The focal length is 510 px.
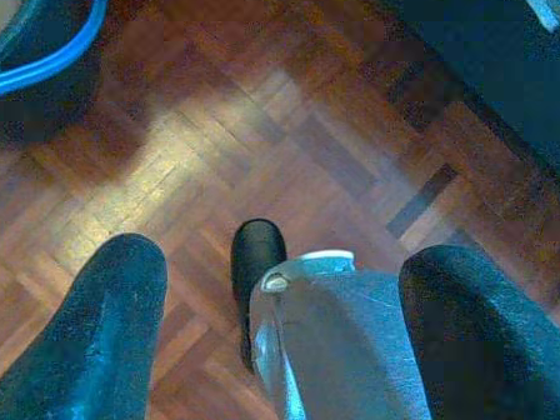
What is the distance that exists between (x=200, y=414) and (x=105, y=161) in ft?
1.134

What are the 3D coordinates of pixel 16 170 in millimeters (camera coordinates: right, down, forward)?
(-335, -51, 622)

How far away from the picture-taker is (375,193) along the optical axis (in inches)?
26.64

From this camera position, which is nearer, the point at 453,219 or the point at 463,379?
the point at 463,379

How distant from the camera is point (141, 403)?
79mm

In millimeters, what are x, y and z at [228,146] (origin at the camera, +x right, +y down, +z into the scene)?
(-69, -81, 656)

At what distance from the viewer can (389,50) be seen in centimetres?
69.1

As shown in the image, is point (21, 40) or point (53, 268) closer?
point (21, 40)

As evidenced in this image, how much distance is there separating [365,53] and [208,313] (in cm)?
39.8

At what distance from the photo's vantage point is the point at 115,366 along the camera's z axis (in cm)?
6.3

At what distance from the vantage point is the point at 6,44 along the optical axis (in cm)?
34.4

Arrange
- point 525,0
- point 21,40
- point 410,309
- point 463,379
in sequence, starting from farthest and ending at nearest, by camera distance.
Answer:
point 525,0
point 21,40
point 410,309
point 463,379

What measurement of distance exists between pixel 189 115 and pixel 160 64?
7.6 cm

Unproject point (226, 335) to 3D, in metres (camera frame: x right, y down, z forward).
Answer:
(-0.070, 0.161, 0.640)

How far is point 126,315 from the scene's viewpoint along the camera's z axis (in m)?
0.071

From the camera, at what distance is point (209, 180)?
0.651 metres

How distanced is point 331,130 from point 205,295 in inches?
10.64

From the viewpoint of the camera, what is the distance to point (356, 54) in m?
0.685

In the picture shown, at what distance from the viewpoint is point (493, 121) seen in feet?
2.311

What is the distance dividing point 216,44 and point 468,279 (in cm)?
63.1

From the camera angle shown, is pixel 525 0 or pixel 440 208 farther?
pixel 440 208

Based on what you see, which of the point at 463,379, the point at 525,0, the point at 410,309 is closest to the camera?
the point at 463,379

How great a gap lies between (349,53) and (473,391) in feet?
2.148
